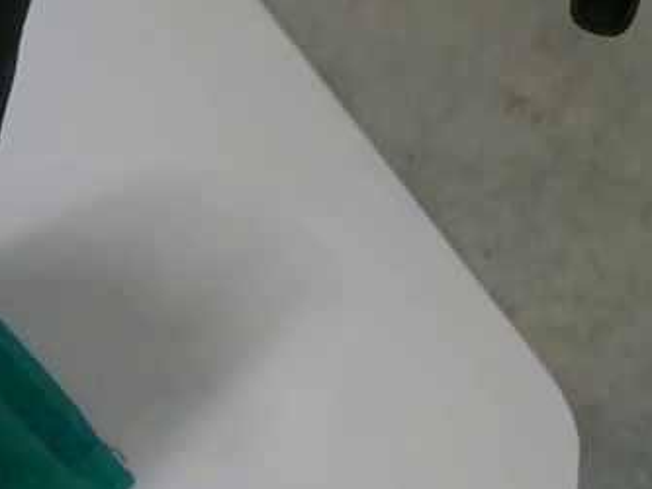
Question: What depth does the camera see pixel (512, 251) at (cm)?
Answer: 59.4 centimeters

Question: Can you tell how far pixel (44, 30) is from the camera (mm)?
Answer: 360 millimeters

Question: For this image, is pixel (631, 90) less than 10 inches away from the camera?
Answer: nope

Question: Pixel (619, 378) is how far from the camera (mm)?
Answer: 605 millimeters

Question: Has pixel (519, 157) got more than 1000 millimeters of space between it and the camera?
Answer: nope

